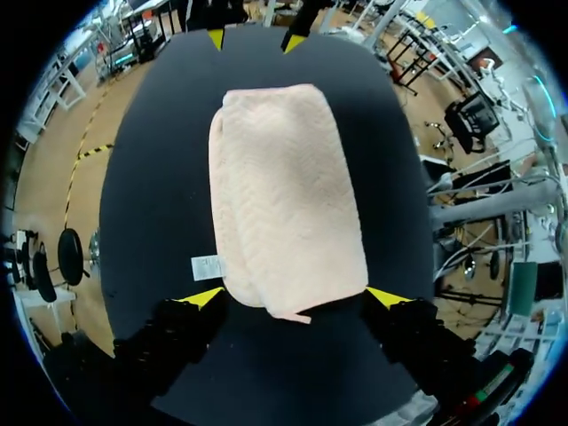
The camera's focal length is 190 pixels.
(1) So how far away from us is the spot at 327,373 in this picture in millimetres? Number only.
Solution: 248
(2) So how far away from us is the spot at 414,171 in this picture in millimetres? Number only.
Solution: 346
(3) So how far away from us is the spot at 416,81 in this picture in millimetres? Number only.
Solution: 1604
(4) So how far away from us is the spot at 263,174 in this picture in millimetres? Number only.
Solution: 242
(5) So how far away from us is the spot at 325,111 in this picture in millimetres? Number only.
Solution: 269
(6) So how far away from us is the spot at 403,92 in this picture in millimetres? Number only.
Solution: 1445
